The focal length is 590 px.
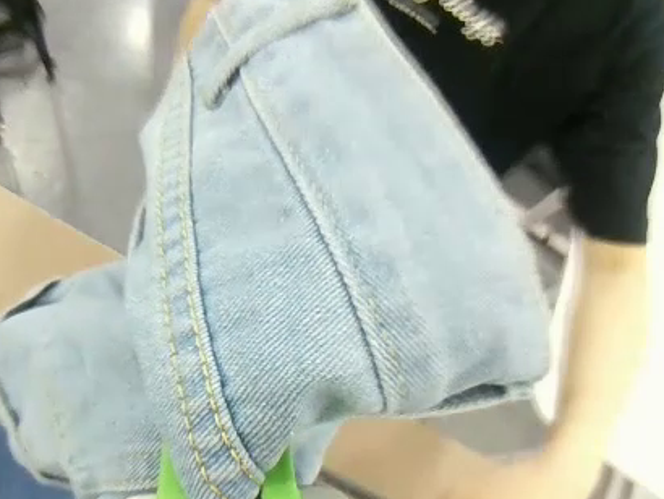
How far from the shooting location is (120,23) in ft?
6.417

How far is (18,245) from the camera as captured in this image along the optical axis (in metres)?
0.652

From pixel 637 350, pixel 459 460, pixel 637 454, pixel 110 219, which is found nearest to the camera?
pixel 637 350

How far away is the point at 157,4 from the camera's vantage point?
2.052 m

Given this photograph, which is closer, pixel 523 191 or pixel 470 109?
pixel 470 109

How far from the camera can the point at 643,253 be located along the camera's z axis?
46.9cm

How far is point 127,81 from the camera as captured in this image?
6.060ft

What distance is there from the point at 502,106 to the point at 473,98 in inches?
1.04

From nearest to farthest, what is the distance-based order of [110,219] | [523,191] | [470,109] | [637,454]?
[470,109] < [637,454] < [110,219] < [523,191]

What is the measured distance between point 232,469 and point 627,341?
42.4 cm

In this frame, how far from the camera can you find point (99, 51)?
1.875 meters

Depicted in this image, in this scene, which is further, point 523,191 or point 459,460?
point 523,191

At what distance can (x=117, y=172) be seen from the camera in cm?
168.7

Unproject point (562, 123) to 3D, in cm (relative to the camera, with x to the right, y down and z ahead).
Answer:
(20.5, -11.3, 48.9)

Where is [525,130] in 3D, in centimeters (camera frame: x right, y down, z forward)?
(17.5, -10.9, 50.9)

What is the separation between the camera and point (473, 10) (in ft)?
1.453

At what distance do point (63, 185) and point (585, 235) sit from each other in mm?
1518

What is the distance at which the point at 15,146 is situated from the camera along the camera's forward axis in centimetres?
161.8

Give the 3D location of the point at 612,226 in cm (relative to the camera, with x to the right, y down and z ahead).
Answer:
(24.3, -2.5, 47.1)

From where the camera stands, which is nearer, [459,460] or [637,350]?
[637,350]

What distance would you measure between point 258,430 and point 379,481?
0.616 m

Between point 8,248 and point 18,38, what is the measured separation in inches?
61.02

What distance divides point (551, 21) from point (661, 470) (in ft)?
2.510
